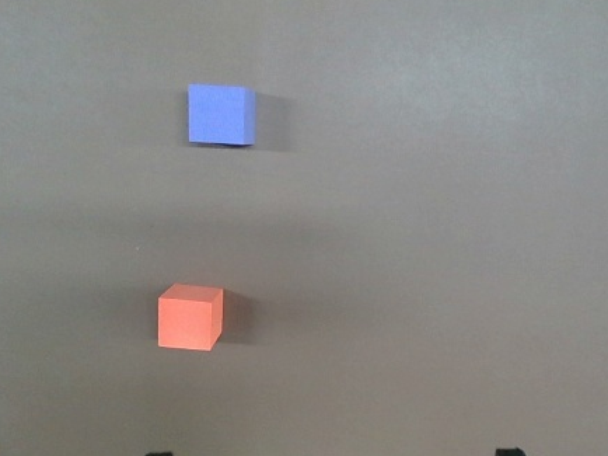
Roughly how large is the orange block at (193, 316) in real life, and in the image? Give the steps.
Actual size ≈ 7.1 cm
Opposite edges: (159, 315), (222, 318)
Size in the image = √((222 - 159)² + (318 - 315)²) = 63 px
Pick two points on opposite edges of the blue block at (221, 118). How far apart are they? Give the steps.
Actual size ≈ 5.9 cm
Opposite edges: (220, 143), (223, 85)
Size in the image = √((223 - 220)² + (143 - 85)²) = 58 px
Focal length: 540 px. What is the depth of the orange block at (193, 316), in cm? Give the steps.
Distance from the camera = focal length × actual size / size in the image = 540 × 7.1 / 63 = 60.9 cm
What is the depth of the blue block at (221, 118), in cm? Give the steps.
Distance from the camera = focal length × actual size / size in the image = 540 × 5.9 / 58 = 54.9 cm
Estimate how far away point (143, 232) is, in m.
0.662
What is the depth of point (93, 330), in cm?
69.1
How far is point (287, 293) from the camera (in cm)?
68.2
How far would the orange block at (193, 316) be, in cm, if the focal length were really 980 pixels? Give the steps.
Distance from the camera = focal length × actual size / size in the image = 980 × 7.1 / 63 = 110.4 cm
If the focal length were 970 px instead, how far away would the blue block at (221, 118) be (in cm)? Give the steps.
Distance from the camera = focal length × actual size / size in the image = 970 × 5.9 / 58 = 98.7 cm
